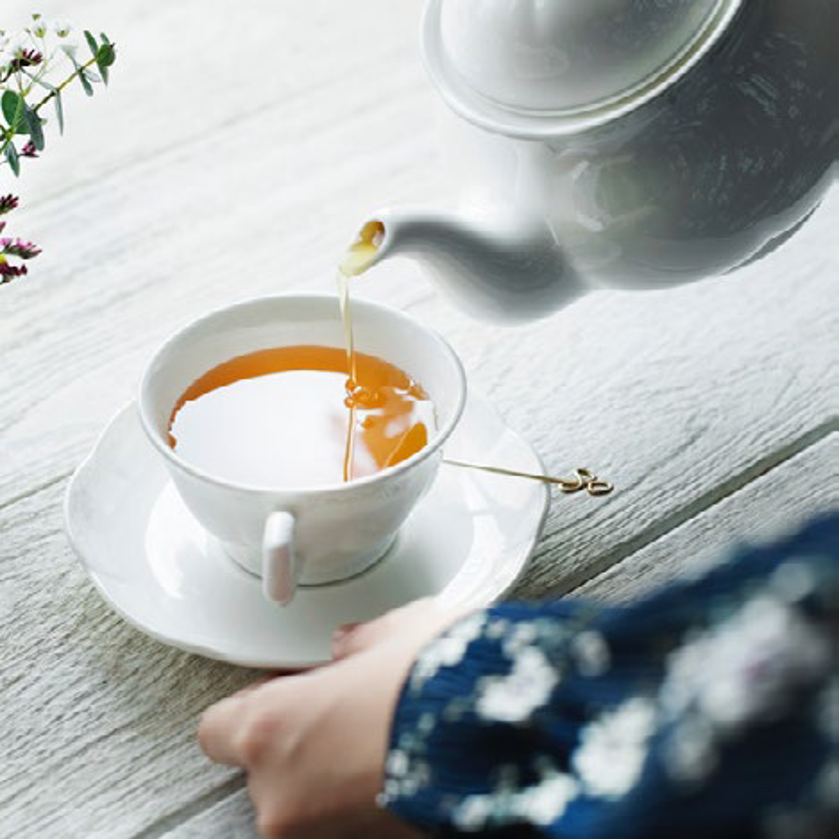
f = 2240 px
how far apart pixel column 170, row 380 and the white teacup at column 290, row 510
Measure in m. No need to be exact.
Answer: 0.07
Find the distance between the scalloped saucer at column 233, row 601 and the camera. Measure in m. No need to be exact.
Answer: 0.69
Which one is more in the foreground, the white teacup at column 290, row 510 or pixel column 149, row 281?
Answer: white teacup at column 290, row 510
In this image, which is closer: pixel column 170, row 380 or pixel column 793, row 312?
Answer: pixel column 170, row 380
What's the camera depth reading for pixel column 789, row 448? Measure in m. No need to be exact.
Answer: 0.75
